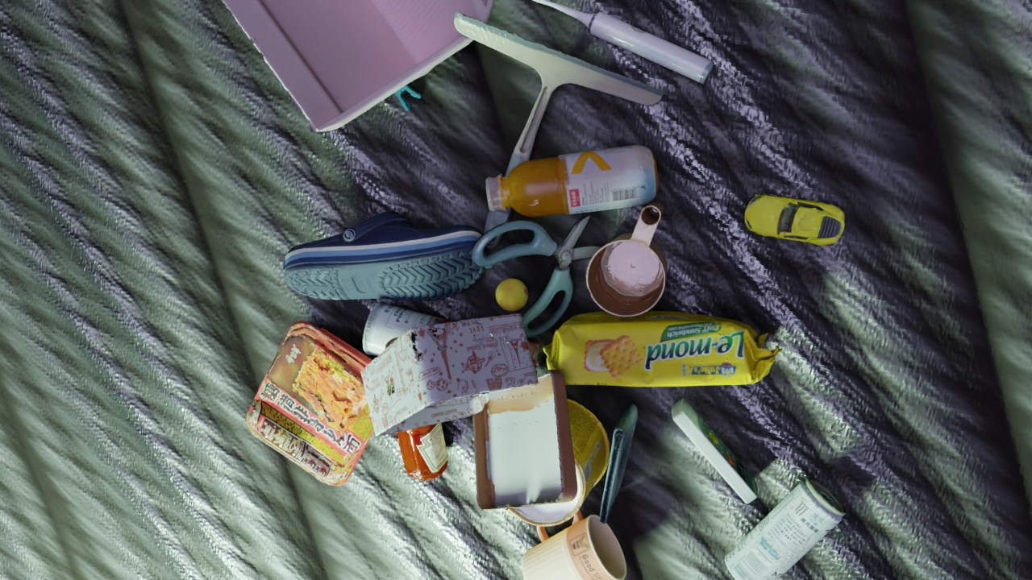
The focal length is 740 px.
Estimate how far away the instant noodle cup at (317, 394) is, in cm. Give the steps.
Endpoints: (349, 345), (289, 460)
Real span ≈ 17.2 cm
Span in the image = √((349 - 289)² + (460 - 345)²) = 130 px
Depth = focal length · real span / span in the image = 740 · 17.2 / 130 = 97.9 cm
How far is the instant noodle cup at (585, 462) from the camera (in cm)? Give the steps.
Endpoints: (591, 412), (529, 524)
Real span ≈ 15.6 cm
Span in the image = √((591 - 529)² + (524 - 412)²) = 128 px
Depth = focal length · real span / span in the image = 740 · 15.6 / 128 = 90.2 cm
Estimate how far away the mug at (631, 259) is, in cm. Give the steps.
Endpoints: (642, 208), (642, 314)
Real span ≈ 11.8 cm
Span in the image = 314 - 208 = 106 px
Depth = focal length · real span / span in the image = 740 · 11.8 / 106 = 82.4 cm
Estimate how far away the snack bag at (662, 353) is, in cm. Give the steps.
Endpoints: (543, 349), (780, 349)
Real span ≈ 26.0 cm
Span in the image = 780 - 543 = 237 px
Depth = focal length · real span / span in the image = 740 · 26.0 / 237 = 81.2 cm
